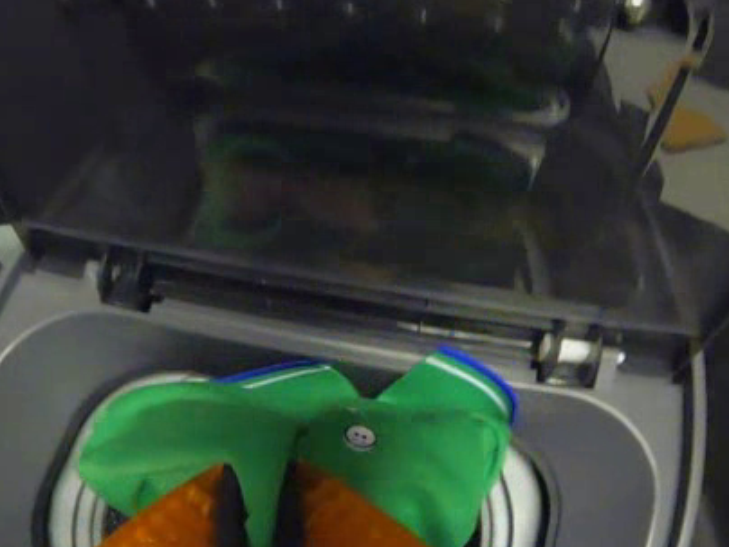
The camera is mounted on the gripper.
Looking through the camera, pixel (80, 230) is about 0.264 meters away.
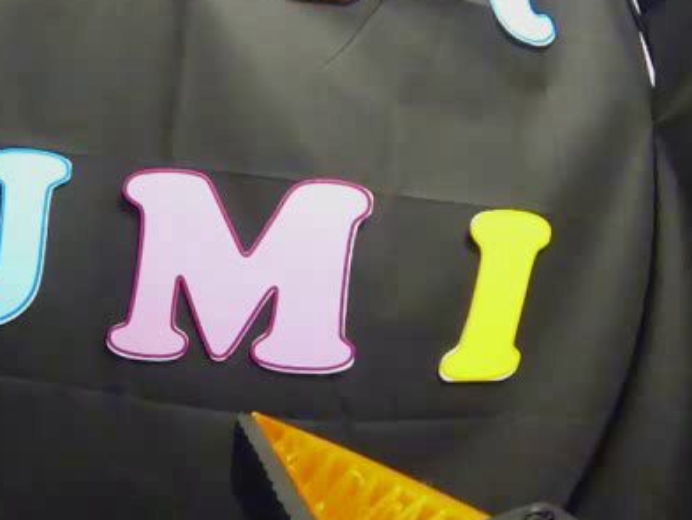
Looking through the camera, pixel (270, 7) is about 0.787 meters away.
